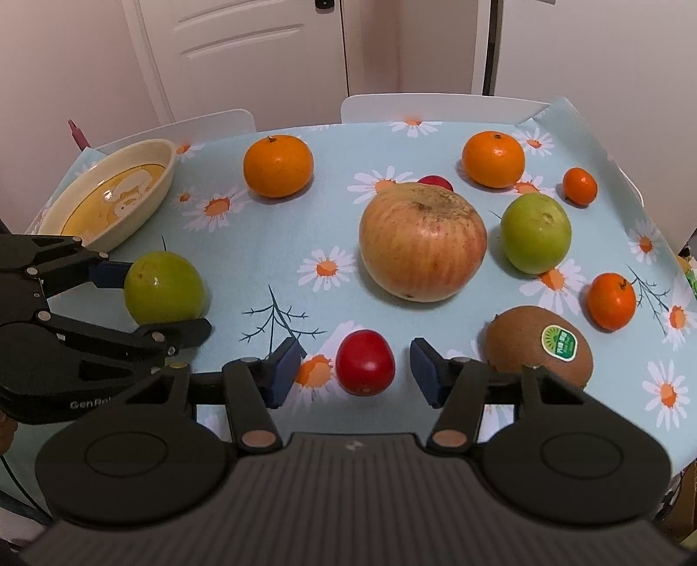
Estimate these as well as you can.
Should a gripper that must stay clear of the green apple @ column 536, row 227 avoid moving left from the red tomato @ column 364, row 356, as seen by the camera? Answer: no
If the robot turned its wrist camera as little as possible so that the green apple @ column 536, row 227 ended up dead centre, would it turn left or right? Answer: right
If the picture were gradually cropped from its left side, which of the red tomato @ column 364, row 356 or the kiwi @ column 533, row 337 would survive longer? Answer: the kiwi
Where should a highlight box go to cover the kiwi @ column 533, row 337, left or right? Answer: right
In top-left-origin pixel coordinates, is the y of the red tomato @ column 364, row 356 minus the y of the green apple @ column 536, row 227 negative or positive? Answer: positive
